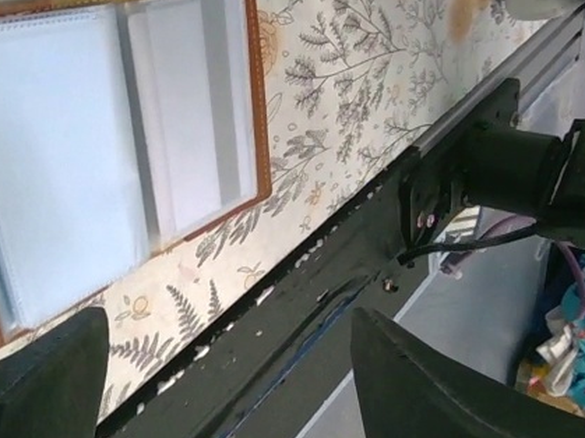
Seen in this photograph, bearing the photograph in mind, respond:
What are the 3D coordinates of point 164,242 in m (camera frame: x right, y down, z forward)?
(-0.052, 0.009, 0.239)

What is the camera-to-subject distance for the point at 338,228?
366mm

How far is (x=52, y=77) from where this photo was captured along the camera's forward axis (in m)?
0.180

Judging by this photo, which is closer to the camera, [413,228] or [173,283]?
[173,283]

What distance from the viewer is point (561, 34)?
642mm

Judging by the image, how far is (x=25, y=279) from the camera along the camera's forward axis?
7.36 inches

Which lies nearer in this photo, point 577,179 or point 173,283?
point 173,283

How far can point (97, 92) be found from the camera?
19.5 centimetres

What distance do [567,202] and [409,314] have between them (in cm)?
14.5

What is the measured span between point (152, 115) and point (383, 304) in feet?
0.871

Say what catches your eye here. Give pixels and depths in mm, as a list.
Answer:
- grey-striped card (197, 89): 234 mm

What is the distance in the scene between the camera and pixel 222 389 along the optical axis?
31.1 cm

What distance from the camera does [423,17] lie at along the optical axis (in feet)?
1.280

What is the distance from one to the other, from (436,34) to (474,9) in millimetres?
60

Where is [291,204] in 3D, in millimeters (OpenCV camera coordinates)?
(-2, -8, 321)

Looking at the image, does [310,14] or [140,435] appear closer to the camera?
[140,435]

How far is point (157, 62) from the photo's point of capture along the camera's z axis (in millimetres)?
214

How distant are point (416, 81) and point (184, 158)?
8.61 inches
